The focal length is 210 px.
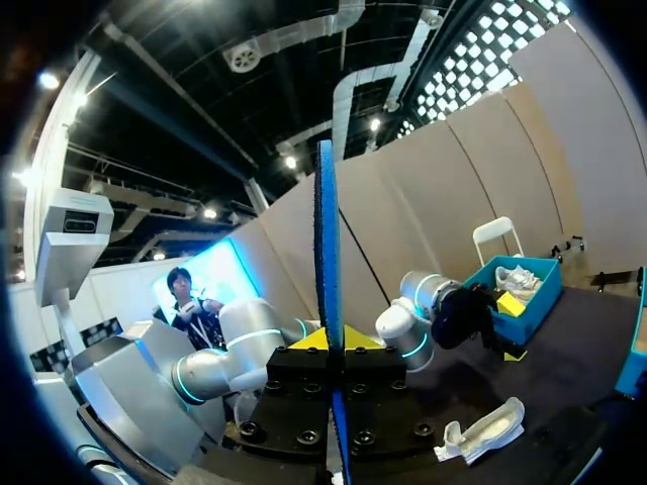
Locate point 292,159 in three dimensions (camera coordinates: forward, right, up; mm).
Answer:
(5400, -1241, 2455)

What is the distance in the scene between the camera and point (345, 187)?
5.762 feet

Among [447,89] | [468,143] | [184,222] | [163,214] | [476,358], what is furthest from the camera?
[184,222]

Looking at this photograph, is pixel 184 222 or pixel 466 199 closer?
pixel 466 199

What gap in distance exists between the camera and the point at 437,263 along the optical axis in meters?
1.97

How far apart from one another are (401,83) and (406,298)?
5.56 metres

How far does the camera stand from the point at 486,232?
5.437 feet

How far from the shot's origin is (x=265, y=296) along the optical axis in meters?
2.00

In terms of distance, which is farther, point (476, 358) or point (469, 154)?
point (469, 154)

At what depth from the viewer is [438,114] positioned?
4089 millimetres

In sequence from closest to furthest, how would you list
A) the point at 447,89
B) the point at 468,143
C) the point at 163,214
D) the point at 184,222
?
the point at 468,143 < the point at 447,89 < the point at 163,214 < the point at 184,222

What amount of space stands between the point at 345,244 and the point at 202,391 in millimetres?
1517

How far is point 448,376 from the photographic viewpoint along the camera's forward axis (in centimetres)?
54.0

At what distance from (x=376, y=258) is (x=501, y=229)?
1.25 metres

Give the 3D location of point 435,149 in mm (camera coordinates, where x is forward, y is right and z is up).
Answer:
(1751, 944, 965)

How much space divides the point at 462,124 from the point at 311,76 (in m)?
3.35

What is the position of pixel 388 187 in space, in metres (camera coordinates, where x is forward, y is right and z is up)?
(1.890, 0.473, 0.569)

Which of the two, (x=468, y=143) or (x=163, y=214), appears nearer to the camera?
(x=468, y=143)

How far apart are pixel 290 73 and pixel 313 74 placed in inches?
20.06

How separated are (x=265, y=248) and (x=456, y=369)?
1.91m

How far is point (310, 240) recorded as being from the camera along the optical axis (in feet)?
6.15

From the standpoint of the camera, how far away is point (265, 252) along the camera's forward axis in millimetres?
2040

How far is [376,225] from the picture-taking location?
181.2 centimetres
